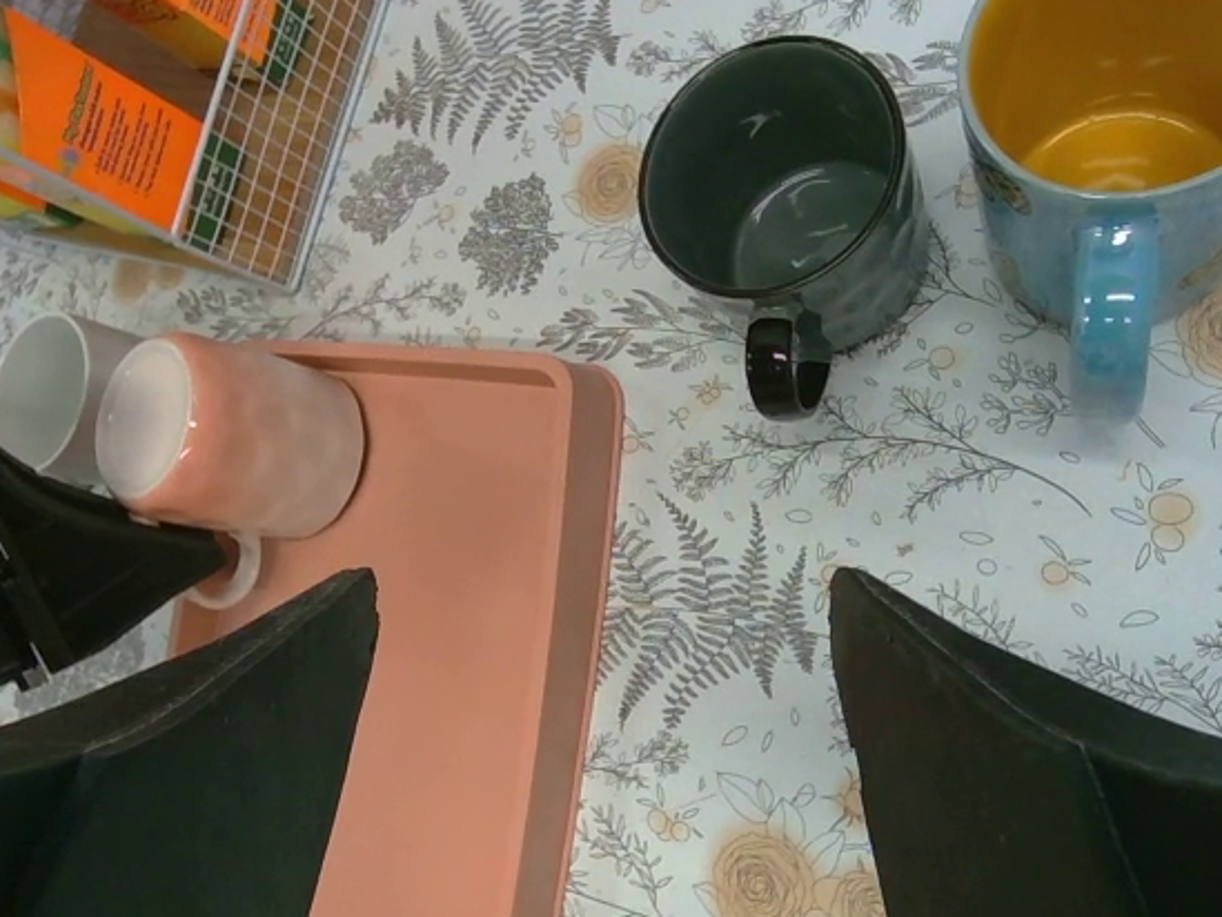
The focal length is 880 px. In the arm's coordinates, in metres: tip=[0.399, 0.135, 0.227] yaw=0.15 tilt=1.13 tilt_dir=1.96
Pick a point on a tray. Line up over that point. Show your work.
Tray: pixel (477, 517)
Spot straight below the gripper: (859, 623)
Gap right in the image ≈ -0.167 m
Gap up in the image ≈ 0.050 m
Image right, in the arm's axes = (cos(yaw), sin(yaw)) = (cos(0.15), sin(0.15)) = (0.989, 0.149)
Image up, in the arm's axes = (-sin(yaw), cos(yaw)) = (-0.149, 0.989)
Move = gap right × image right + gap up × image up = -0.167 × (0.989, 0.149) + 0.050 × (-0.149, 0.989) = (-0.173, 0.025) m
Target = tip + move = (0.399, 0.135) + (-0.173, 0.025) = (0.226, 0.160) m
Length of the move = √((-0.173)² + 0.025²) = 0.175 m
Lined up before moving (within 0.02 m)? 0.175 ≥ 0.02, so no
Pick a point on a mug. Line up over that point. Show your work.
Mug: pixel (777, 188)
Spot straight below the gripper: (859, 623)
Gap right in the image ≈ -0.020 m
Gap up in the image ≈ 0.177 m
Image right, in the arm's axes = (cos(yaw), sin(yaw)) = (cos(0.15), sin(0.15)) = (0.989, 0.149)
Image up, in the arm's axes = (-sin(yaw), cos(yaw)) = (-0.149, 0.989)
Move = gap right × image right + gap up × image up = -0.020 × (0.989, 0.149) + 0.177 × (-0.149, 0.989) = (-0.046, 0.172) m
Target = tip + move = (0.399, 0.135) + (-0.046, 0.172) = (0.353, 0.307) m
Length of the move = √((-0.046)² + 0.172²) = 0.178 m
Lined up before moving (within 0.02 m)? 0.178 ≥ 0.02, so no
